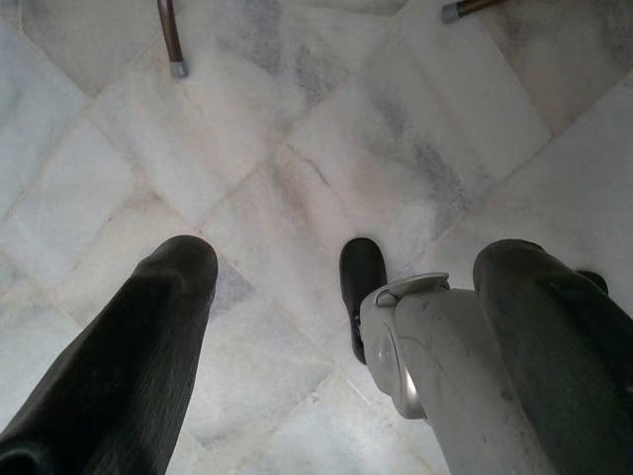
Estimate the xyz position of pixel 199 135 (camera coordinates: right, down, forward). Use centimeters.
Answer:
(-17.2, -14.9, 56.3)

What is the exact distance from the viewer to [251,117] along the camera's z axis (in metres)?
0.56

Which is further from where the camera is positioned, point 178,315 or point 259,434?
point 259,434

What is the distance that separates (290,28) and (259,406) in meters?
0.54

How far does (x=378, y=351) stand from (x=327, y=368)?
29.2 cm

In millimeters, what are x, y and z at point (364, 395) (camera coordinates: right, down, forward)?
(62, 219, 564)

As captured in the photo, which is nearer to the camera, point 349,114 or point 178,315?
point 178,315

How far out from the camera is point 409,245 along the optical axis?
1.858 ft

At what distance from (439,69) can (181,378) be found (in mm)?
582

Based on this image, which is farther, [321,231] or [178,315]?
[321,231]

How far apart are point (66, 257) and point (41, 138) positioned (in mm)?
176

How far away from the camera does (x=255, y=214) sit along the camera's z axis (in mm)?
568

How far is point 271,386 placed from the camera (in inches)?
22.49

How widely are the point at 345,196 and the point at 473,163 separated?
0.607 ft

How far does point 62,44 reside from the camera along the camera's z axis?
55.8cm

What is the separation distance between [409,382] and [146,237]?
457 mm

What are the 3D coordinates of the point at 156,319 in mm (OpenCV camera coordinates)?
(-27, 13, 65)

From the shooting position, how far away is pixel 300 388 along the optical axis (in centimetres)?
57.0

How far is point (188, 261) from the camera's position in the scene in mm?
84

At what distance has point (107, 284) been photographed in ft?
1.86

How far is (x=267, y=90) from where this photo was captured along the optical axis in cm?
55.9
